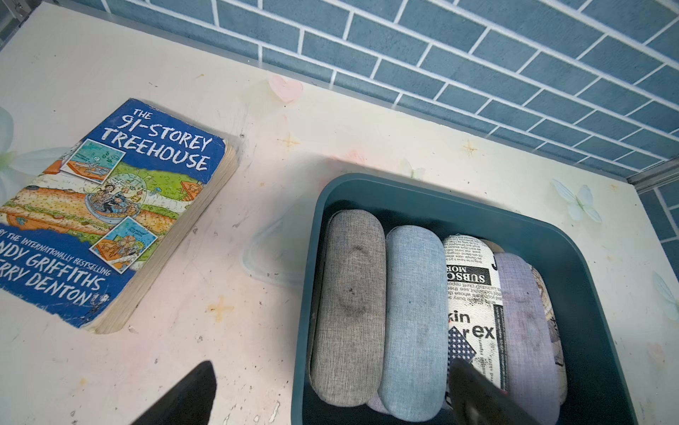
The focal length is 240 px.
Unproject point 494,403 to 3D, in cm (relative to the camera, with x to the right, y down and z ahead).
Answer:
(4.7, 4.8, 6.9)

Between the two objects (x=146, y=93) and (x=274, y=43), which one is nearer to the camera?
(x=146, y=93)

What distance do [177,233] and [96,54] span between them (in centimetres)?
26.8

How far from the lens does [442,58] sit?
0.366m

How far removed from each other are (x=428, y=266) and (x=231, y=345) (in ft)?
0.665

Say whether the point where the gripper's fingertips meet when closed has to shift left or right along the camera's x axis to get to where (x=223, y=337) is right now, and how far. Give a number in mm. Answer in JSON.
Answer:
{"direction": "left", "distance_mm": 107}

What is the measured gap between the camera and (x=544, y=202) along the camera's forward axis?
0.431 meters

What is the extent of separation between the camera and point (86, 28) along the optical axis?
312mm

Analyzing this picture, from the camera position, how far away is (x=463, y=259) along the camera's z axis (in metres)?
0.241

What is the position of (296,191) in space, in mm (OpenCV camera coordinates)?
(-46, -41, 309)

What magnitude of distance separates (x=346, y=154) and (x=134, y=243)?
265mm

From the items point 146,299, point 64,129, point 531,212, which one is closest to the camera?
point 146,299

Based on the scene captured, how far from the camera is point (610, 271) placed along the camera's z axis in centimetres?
41.7

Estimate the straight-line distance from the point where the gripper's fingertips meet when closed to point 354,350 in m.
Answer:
0.104

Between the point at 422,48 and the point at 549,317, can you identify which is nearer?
the point at 549,317

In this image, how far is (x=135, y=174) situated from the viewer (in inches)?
9.36

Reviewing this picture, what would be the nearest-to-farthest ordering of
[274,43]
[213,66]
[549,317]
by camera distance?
[549,317]
[213,66]
[274,43]

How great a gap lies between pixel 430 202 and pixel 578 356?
0.790 feet

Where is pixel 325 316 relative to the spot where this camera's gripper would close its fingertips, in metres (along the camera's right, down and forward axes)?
(-0.006, 0.019, 0.100)

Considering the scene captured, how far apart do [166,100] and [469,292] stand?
0.412 metres

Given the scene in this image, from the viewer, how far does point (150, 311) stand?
0.739 feet

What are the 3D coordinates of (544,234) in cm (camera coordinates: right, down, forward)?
(27.5, 1.0, 30.8)

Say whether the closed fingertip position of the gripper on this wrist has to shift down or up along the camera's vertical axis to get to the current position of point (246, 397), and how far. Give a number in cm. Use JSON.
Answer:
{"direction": "down", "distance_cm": 9.9}

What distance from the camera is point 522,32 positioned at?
326 mm

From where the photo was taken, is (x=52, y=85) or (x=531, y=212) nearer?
(x=52, y=85)

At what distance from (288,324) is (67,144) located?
30.1 cm

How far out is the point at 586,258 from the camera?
412mm
